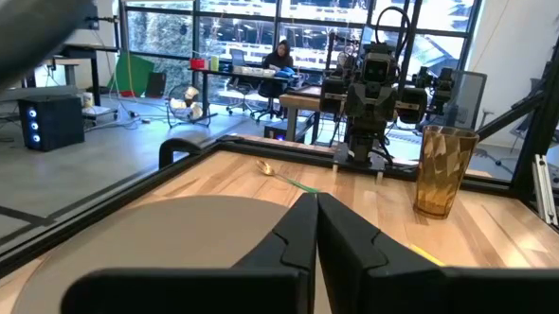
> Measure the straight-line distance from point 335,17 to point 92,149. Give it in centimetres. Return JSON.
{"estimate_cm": 337.1}
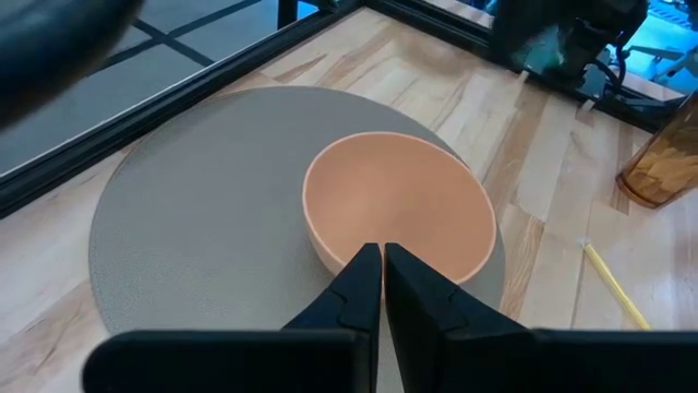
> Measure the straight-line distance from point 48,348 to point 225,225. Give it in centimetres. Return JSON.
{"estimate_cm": 14.2}
